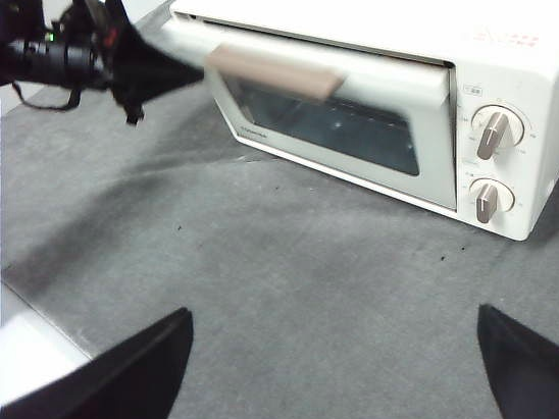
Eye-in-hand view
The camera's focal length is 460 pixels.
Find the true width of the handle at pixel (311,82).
2.6 cm.
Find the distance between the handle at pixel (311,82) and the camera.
36.7 cm.
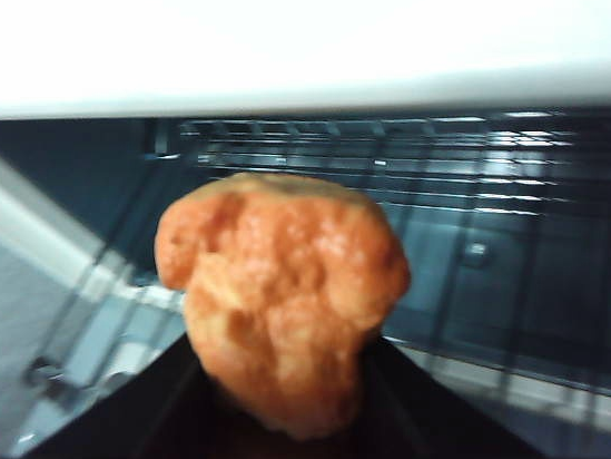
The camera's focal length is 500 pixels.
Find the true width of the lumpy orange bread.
4.3 cm.
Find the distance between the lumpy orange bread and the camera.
8.5 cm.
